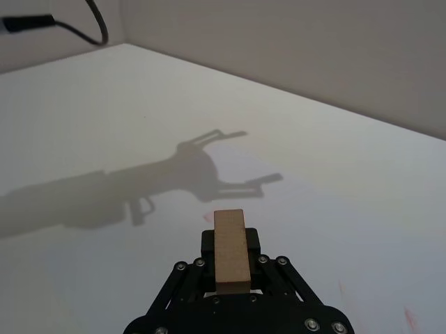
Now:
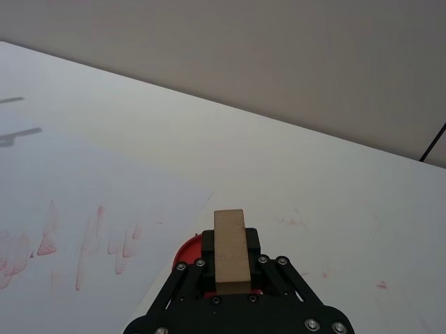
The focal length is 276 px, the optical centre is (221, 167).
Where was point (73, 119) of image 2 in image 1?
[302, 162]
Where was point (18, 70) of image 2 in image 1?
[224, 97]
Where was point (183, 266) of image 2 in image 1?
on the gripper
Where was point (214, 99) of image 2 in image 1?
out of view
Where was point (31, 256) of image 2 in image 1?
out of view
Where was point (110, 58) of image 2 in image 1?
[315, 84]
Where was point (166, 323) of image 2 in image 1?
on the gripper
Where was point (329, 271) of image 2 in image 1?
out of view
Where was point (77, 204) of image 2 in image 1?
[366, 300]
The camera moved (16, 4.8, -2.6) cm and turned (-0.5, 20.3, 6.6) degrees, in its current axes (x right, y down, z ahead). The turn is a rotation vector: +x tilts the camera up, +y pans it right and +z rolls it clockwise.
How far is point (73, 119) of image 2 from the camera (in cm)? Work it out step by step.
In image 1: (302, 162)
Lens distortion: small
Corrected for the turn = (302, 162) rotated by (0.5, -20.3, -6.6) degrees = (201, 156)
Shift in x = 201 - 73 = 128 px
Pixels from centre = 201 - 221 = -20 px
Depth = (focal length * move right - pixels from centre * move ahead) / shift = (276 * 16 - (-20) * (-2.6)) / 128 = (4416 - 52) / 128 = 4364 / 128 = 34.1 cm
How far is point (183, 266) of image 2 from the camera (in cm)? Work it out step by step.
In image 1: it moves with the camera, so can't triangulate
Depth: about 14.2 cm
